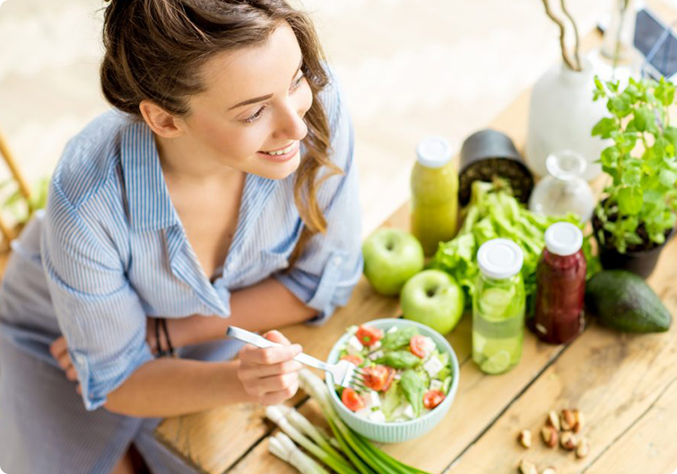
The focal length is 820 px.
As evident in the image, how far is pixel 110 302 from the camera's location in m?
1.48

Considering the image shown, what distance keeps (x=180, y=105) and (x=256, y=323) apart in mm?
563

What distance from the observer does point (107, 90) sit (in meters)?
1.31

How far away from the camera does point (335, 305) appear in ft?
5.53

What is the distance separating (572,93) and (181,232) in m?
0.84

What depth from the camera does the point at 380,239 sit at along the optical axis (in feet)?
5.65

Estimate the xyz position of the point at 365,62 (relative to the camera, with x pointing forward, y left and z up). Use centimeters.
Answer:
(336, -11, 72)

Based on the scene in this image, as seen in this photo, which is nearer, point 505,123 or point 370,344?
point 370,344

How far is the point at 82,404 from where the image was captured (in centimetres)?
181

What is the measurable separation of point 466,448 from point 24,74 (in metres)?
2.88

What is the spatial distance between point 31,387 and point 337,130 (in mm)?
907

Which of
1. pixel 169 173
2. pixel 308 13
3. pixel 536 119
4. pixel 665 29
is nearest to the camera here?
pixel 308 13

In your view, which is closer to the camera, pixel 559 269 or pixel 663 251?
pixel 559 269

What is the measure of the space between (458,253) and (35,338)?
3.16 ft

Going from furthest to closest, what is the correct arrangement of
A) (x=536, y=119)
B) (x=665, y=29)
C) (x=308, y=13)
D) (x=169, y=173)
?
(x=665, y=29)
(x=536, y=119)
(x=169, y=173)
(x=308, y=13)

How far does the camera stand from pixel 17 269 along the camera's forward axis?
184cm

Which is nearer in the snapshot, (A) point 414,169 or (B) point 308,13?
(B) point 308,13

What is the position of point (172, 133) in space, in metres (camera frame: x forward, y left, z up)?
(1.32, 0.27, 0.17)

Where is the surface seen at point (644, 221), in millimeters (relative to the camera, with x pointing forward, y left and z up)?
(1568, -584, 29)

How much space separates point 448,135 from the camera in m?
3.08

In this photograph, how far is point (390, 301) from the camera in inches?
66.8

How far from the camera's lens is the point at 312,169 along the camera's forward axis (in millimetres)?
1501

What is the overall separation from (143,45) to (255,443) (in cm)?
74
